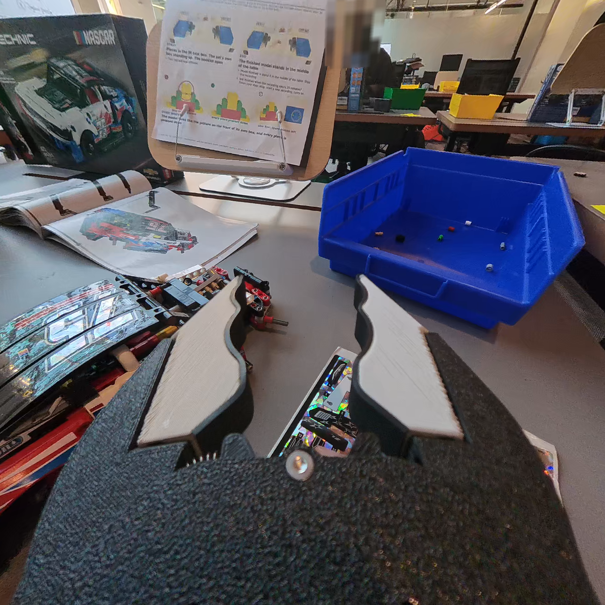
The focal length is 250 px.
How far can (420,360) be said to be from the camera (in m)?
0.08

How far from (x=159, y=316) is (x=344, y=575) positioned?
167mm

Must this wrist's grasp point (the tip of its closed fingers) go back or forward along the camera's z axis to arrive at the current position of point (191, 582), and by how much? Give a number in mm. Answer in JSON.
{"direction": "back", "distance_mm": 115}

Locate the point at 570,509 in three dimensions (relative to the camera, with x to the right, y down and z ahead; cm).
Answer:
(15.5, 12.0, 14.7)

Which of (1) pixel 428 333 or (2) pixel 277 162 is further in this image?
(2) pixel 277 162

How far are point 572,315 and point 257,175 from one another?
48.0 cm

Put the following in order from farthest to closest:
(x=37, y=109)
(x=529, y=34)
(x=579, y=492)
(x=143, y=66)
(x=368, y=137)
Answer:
1. (x=529, y=34)
2. (x=368, y=137)
3. (x=37, y=109)
4. (x=143, y=66)
5. (x=579, y=492)

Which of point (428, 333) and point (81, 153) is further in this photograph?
point (81, 153)

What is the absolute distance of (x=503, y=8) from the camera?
4.36m

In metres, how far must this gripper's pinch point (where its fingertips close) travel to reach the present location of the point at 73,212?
0.44

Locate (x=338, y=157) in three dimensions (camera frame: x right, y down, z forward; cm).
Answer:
(26.0, -103.5, 181.5)

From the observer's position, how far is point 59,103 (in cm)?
54.8

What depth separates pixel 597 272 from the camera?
0.998ft

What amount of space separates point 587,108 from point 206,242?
1.97 meters

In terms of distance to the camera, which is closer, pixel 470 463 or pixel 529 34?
pixel 470 463

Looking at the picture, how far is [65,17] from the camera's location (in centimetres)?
43.7

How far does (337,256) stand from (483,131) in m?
1.60

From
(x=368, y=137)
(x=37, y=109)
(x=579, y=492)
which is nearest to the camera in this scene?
(x=579, y=492)

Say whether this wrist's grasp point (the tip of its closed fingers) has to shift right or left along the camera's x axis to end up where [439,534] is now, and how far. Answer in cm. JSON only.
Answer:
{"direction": "right", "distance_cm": 2.3}

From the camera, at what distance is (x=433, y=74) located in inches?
161.75

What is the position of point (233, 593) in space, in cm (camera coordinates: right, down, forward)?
(-1.0, 4.2, 3.7)

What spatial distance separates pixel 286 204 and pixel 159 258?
26.6 cm

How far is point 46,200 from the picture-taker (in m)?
0.37

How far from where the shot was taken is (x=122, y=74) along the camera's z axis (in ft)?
1.52

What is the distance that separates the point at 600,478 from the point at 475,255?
27.5cm

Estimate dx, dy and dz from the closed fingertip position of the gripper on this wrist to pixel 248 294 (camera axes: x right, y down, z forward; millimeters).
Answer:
(-51, 6, 87)

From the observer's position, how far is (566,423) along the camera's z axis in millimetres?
185
